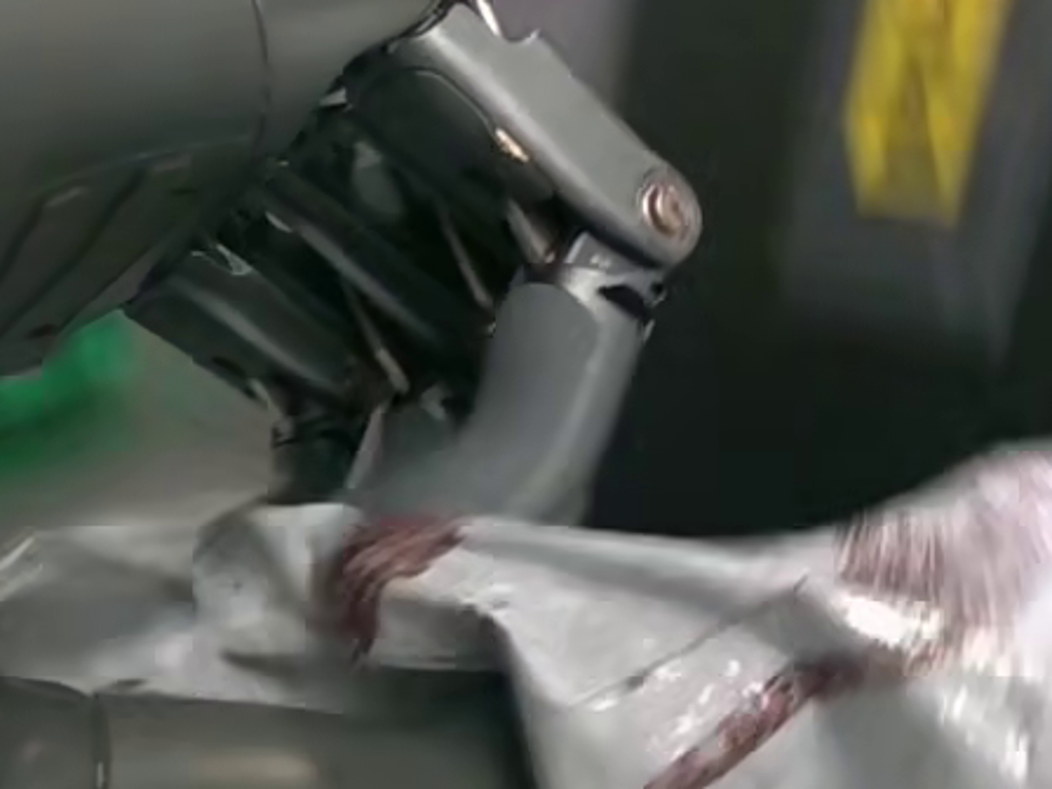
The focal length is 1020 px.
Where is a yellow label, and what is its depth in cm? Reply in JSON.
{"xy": [900, 71], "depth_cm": 21.3}
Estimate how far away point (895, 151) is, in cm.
21.8
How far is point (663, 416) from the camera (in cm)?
25.9
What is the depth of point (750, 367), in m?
0.245
